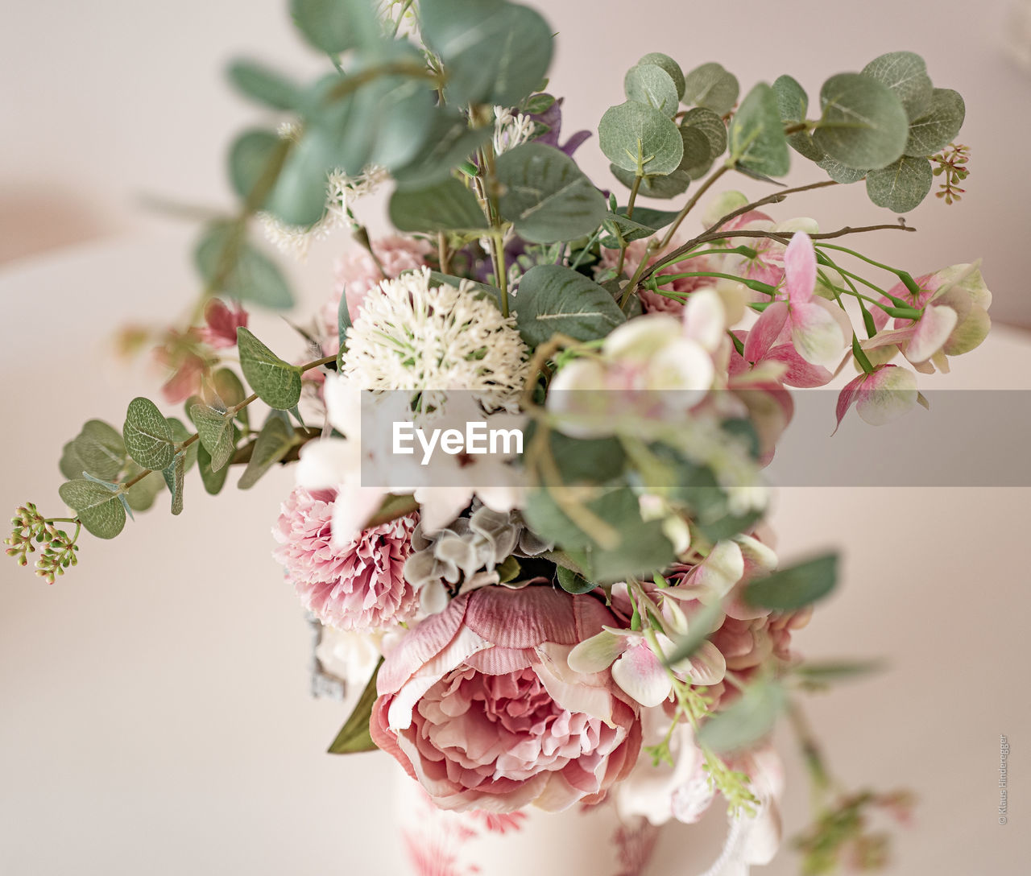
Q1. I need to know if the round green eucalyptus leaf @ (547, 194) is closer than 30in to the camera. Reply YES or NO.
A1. YES

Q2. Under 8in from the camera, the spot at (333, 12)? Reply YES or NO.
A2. NO

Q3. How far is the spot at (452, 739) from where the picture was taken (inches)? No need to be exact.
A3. 21in

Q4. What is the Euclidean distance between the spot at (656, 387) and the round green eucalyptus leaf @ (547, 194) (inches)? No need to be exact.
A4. 5in

